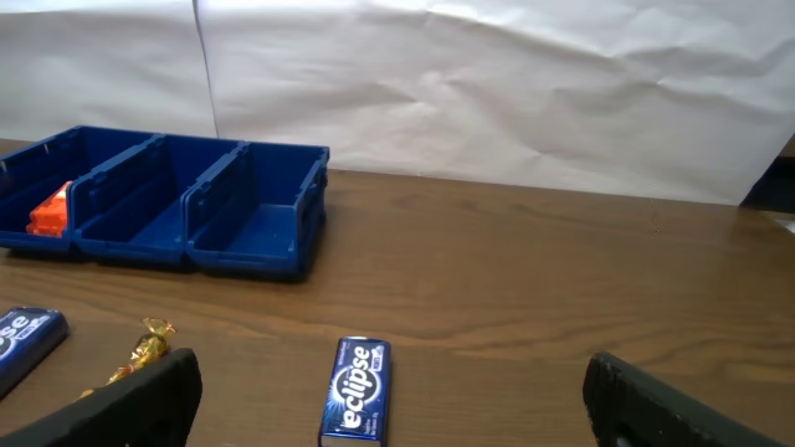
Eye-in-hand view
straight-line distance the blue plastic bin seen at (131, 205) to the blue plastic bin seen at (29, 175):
10 centimeters.
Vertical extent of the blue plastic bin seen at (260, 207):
9 centimeters.
